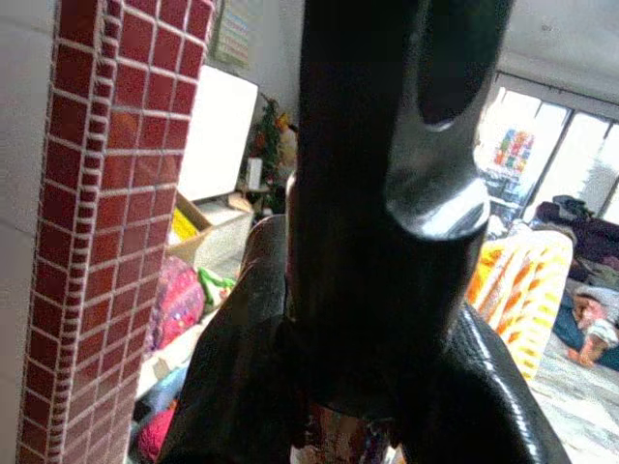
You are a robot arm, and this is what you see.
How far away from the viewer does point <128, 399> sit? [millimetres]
665 mm
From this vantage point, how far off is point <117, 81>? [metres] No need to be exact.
0.43 m
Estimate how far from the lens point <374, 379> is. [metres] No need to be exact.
0.06 m
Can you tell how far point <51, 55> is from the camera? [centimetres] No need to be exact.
42 cm
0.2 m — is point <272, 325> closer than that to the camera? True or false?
true
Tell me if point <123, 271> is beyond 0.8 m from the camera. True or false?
false
